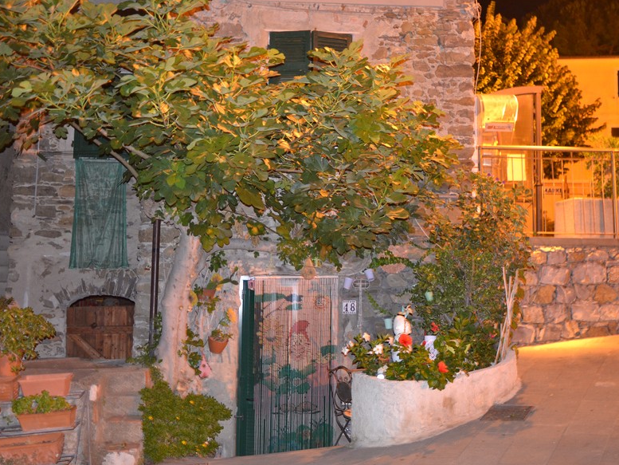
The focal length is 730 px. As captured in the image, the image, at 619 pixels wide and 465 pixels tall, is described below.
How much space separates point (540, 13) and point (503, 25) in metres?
12.6

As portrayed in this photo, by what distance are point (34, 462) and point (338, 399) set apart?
14.4ft

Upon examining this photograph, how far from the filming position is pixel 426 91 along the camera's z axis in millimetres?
10533

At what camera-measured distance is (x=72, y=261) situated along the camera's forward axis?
1141cm

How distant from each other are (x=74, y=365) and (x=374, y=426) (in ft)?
13.7

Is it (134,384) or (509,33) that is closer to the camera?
(134,384)

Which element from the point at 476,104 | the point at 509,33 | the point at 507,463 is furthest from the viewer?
the point at 509,33

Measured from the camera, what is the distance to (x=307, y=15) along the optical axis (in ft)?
34.2

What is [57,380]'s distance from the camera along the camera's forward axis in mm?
7584

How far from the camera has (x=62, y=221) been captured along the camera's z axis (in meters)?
11.9

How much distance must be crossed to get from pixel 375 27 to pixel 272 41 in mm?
1510

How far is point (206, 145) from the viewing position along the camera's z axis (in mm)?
6390

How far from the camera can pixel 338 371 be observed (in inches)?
403

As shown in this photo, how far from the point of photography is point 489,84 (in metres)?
20.7

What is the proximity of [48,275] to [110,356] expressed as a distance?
249cm

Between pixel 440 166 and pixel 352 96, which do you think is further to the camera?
pixel 440 166

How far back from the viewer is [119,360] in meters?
9.72

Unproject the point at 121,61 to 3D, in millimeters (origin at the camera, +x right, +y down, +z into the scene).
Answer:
(-1943, -1770, 7483)

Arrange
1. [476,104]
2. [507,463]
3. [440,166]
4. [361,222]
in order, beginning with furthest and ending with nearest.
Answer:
[476,104] → [440,166] → [361,222] → [507,463]

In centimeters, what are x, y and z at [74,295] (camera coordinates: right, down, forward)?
(-381, 102, 1173)

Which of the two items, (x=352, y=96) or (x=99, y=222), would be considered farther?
(x=99, y=222)

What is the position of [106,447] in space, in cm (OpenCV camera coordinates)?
(-224, 236, 797)

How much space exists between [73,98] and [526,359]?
22.2 feet
